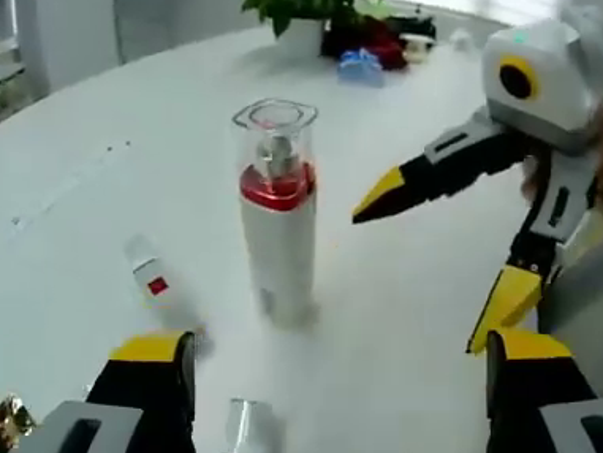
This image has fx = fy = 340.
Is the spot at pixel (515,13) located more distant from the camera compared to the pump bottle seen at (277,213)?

Yes

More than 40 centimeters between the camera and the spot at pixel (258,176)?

No

